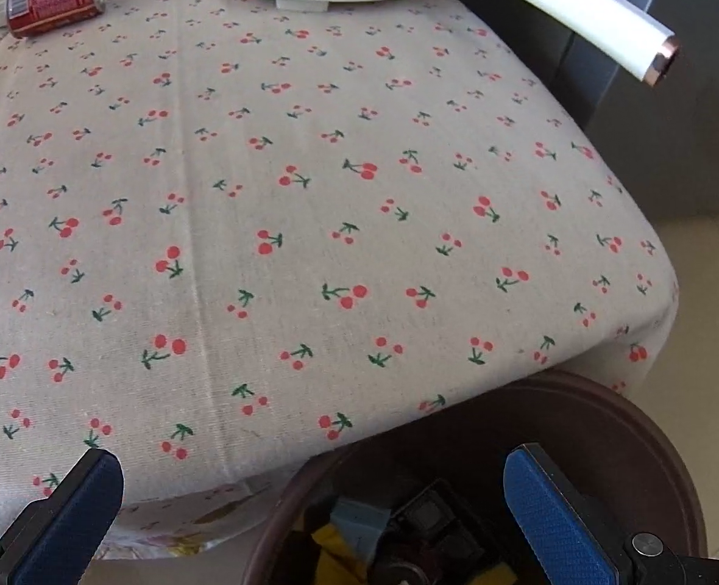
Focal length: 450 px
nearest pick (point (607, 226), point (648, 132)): Point (607, 226)
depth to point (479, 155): 244 millimeters
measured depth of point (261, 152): 224 millimeters
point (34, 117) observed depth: 228 millimeters
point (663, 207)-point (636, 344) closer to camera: Point (636, 344)
